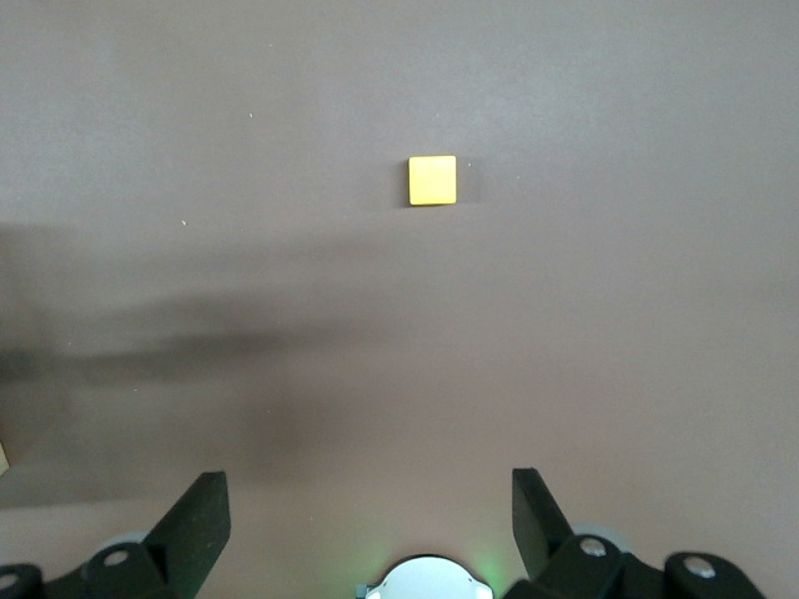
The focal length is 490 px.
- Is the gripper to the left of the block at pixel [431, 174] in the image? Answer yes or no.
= yes
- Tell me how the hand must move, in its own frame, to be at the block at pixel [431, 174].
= 4.5 cm to the right; 15.4 cm up; 37.7 cm forward
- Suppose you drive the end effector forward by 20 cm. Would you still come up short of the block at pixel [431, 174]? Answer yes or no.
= yes
